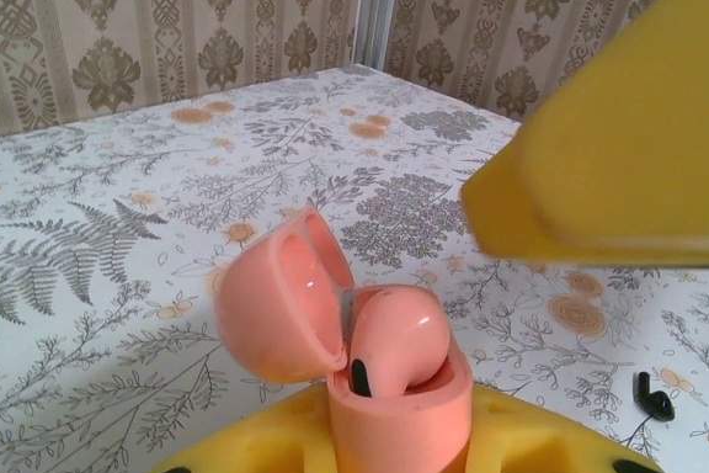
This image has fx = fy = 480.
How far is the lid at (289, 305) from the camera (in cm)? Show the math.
Actual size ≈ 2.0 cm
Edge pixels: (250, 247), (334, 371)
Size in the image = √((334 - 250)² + (371 - 247)²) = 150 px
Distance from the camera = focal length × actual size / size in the image = 480 × 2.0 / 150 = 6.4 cm
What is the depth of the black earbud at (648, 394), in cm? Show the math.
Actual size ≈ 3.0 cm
Edge pixels: (633, 379), (671, 419)
Size in the image = √((671 - 633)² + (419 - 379)²) = 55 px
Distance from the camera = focal length × actual size / size in the image = 480 × 3.0 / 55 = 26.2 cm
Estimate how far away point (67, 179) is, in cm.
35.6
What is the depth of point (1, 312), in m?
0.246
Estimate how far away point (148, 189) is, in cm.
36.4
